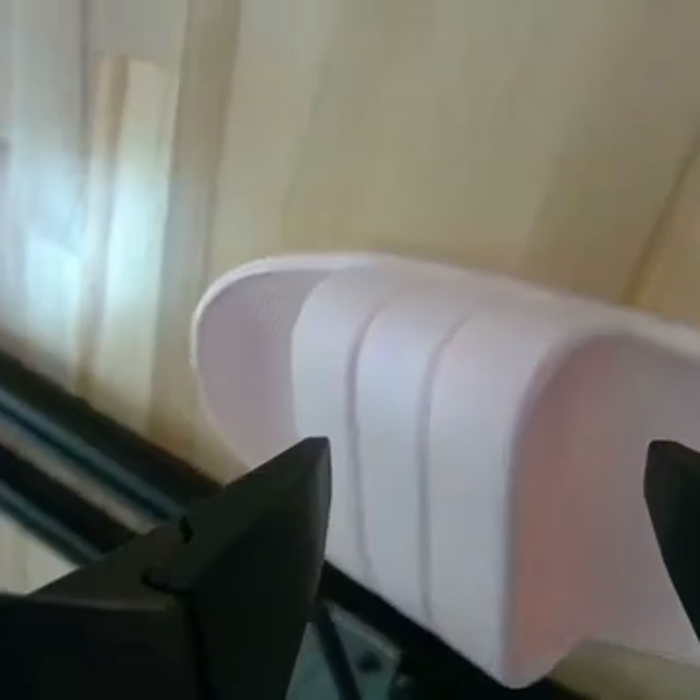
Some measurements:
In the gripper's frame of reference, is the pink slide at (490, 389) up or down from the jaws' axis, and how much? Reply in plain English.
0.3 centimetres up.

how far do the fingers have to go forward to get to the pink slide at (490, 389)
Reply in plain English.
Something like 2.6 centimetres.

